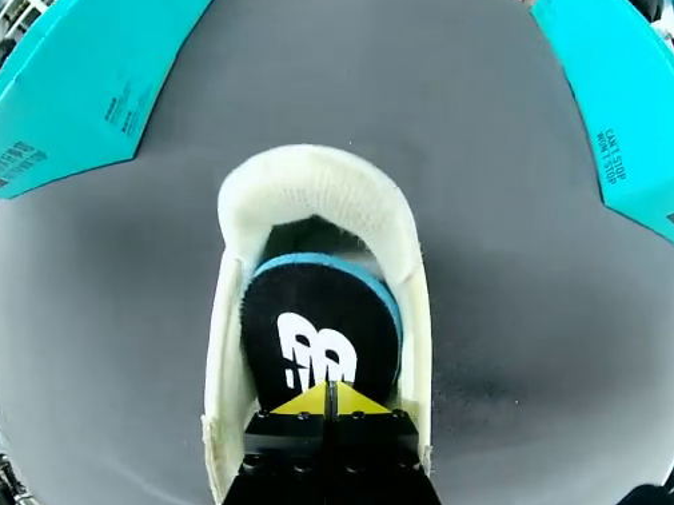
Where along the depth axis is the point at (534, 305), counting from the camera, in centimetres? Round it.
It's roughly 16 cm from the lens.
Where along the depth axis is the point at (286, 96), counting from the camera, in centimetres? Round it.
It's roughly 18 cm from the lens.
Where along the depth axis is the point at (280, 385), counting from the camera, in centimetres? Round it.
It's roughly 10 cm from the lens.
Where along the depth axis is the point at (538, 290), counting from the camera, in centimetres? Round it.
It's roughly 16 cm from the lens.
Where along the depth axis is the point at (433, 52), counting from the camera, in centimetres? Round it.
It's roughly 19 cm from the lens.
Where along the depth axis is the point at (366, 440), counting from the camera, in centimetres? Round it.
It's roughly 6 cm from the lens.
